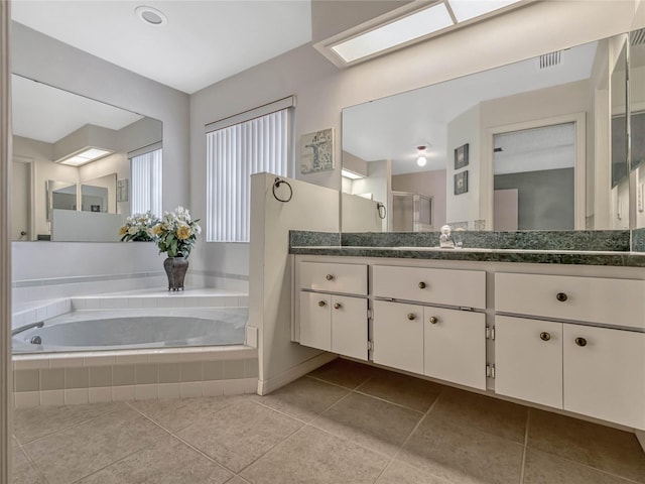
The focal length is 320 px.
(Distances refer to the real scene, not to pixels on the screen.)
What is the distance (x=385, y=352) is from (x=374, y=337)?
0.09 meters

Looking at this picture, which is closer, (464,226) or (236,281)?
(464,226)

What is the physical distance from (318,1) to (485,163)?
1.39 meters

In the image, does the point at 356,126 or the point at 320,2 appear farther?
the point at 356,126

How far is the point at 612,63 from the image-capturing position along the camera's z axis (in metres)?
1.50

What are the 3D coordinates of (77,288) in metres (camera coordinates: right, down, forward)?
(-2.03, 0.39, 2.63)

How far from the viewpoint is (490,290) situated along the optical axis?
4.41ft

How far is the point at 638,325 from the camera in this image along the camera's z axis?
1.06m

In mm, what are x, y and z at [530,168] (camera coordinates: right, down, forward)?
(1112, -390, 1696)

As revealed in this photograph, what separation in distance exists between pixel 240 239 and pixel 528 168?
92.5 inches

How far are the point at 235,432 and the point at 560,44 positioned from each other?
8.01 ft

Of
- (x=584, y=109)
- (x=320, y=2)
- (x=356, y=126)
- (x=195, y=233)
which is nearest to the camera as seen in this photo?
(x=584, y=109)

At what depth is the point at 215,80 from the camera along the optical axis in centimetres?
310

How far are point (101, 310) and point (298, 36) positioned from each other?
2.63m

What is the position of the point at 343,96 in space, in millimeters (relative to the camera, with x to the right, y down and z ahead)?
(152, -1072, 2338)

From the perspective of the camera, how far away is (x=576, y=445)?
1.36 metres

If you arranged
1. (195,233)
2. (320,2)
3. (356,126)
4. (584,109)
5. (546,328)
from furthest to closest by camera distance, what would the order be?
(195,233) → (356,126) → (320,2) → (584,109) → (546,328)

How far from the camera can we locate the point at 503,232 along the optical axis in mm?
1759

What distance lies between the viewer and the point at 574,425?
151 cm

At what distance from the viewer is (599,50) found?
1525 mm

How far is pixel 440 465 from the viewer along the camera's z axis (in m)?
1.24

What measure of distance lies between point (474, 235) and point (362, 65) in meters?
1.40

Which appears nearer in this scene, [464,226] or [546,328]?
[546,328]
